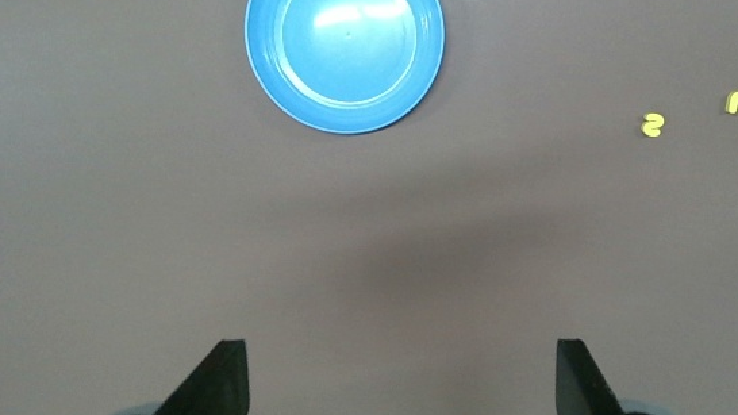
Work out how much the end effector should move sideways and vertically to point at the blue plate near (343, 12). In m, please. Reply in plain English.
Relative to where the gripper currently aims, the blue plate lies 0.084 m left and 0.171 m up.
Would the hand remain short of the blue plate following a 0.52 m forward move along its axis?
no
